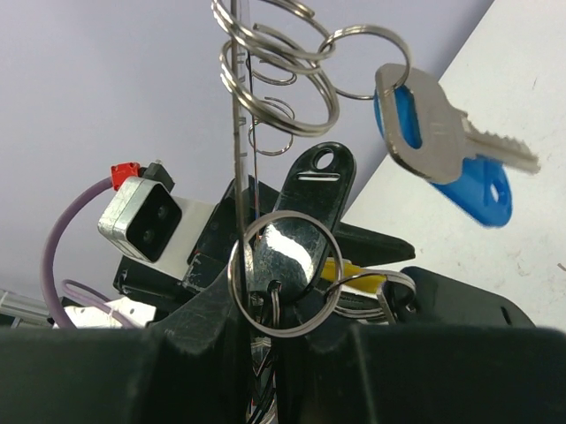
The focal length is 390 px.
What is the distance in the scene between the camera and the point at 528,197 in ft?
1.518

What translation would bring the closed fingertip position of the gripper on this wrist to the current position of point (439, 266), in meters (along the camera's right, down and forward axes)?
(0.224, 0.058, 0.390)

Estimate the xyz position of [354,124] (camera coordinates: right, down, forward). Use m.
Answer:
(0.133, -0.165, 0.722)

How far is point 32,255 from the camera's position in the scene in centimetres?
72.7

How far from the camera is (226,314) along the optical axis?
0.277 feet

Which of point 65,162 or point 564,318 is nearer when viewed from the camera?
point 564,318

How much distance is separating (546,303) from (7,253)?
862mm

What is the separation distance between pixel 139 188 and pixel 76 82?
473 millimetres

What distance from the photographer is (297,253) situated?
115 mm

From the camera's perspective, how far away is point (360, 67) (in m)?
0.672

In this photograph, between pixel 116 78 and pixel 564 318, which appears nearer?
pixel 564 318

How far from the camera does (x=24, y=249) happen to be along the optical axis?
71.8cm

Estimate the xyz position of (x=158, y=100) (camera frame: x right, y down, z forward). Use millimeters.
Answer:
(-207, -186, 631)

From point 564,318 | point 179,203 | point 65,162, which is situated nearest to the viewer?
point 179,203

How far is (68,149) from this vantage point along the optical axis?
25.23 inches

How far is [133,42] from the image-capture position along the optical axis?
1.905ft

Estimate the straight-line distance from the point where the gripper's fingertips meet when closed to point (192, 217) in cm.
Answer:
12.4

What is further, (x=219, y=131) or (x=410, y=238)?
(x=219, y=131)

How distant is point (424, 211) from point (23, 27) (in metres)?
0.658

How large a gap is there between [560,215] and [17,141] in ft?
2.553

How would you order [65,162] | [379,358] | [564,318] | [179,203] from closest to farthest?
[379,358], [179,203], [564,318], [65,162]

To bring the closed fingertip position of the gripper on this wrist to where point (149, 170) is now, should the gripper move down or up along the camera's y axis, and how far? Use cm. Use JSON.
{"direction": "up", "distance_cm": 4.4}

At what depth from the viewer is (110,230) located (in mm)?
220

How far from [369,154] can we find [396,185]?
10.4cm

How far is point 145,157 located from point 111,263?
250mm

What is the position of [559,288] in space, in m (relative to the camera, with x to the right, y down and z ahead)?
(0.283, 0.078, 0.397)

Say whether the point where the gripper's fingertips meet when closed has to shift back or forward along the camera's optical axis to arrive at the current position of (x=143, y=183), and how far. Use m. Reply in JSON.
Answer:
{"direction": "forward", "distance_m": 0.083}
